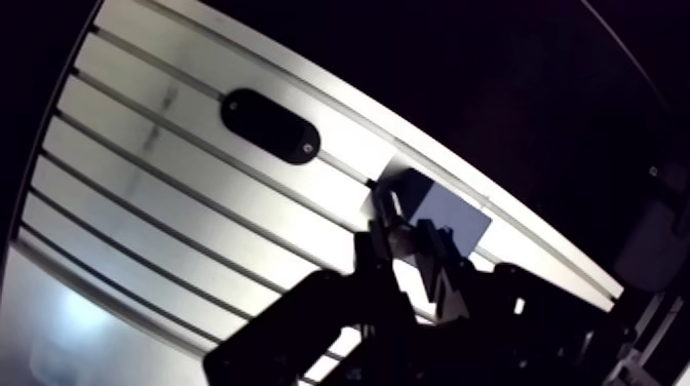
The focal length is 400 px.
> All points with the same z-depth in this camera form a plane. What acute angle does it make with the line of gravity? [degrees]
approximately 74°
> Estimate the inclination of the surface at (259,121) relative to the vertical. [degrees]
approximately 83°
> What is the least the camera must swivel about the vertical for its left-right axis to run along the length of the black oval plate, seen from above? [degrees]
approximately 32°
